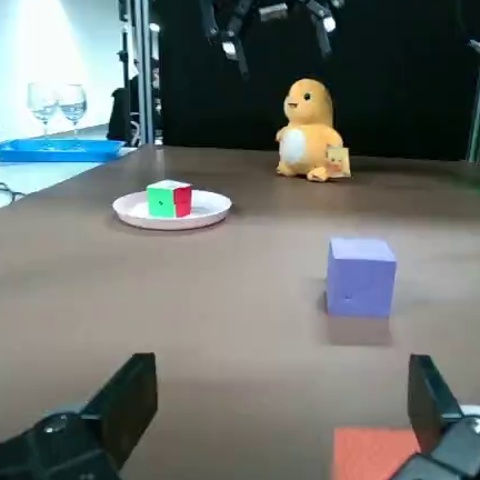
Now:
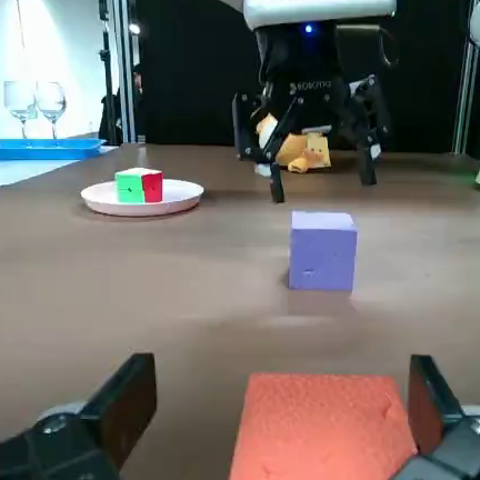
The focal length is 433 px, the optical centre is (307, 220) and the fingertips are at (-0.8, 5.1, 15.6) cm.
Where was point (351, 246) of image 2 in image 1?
[390, 276]
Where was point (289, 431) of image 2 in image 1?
out of view
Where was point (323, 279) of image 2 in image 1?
[361, 306]
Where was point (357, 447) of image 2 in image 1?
out of view
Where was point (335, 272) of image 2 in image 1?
[373, 300]
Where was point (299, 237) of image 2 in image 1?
[339, 266]
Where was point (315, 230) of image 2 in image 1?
[355, 260]
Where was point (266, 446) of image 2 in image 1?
out of view
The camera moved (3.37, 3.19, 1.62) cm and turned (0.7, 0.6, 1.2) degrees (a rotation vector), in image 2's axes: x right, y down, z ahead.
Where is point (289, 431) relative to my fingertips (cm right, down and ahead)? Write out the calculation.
Same point in image 1: out of view, so can't triangulate
Depth by eye ≈ 14.9 cm
Right of the camera = (x - centre x) · depth / focal length = (289 - 307) · 14.9 / 433 = -0.6 cm
Down from the camera = (y - centre y) · depth / focal length = (431 - 220) · 14.9 / 433 = 7.3 cm
From the fingertips = (right, down, depth) - fingertips = (-0.6, 7.3, 14.9) - (-0.8, 5.1, 15.6) = (0.2, 2.2, -0.7) cm
Between the fingers? no
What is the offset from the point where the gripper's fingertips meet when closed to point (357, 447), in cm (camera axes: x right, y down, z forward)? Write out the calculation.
Same point in image 1: out of view, so can't triangulate
Depth by eye ≈ 14.3 cm
Right of the camera = (x - centre x) · depth / focal length = (357 - 307) · 14.3 / 433 = 1.7 cm
Down from the camera = (y - centre y) · depth / focal length = (447 - 220) · 14.3 / 433 = 7.5 cm
From the fingertips = (right, down, depth) - fingertips = (1.7, 7.5, 14.3) - (-0.8, 5.1, 15.6) = (2.5, 2.4, -1.3) cm
Between the fingers? no
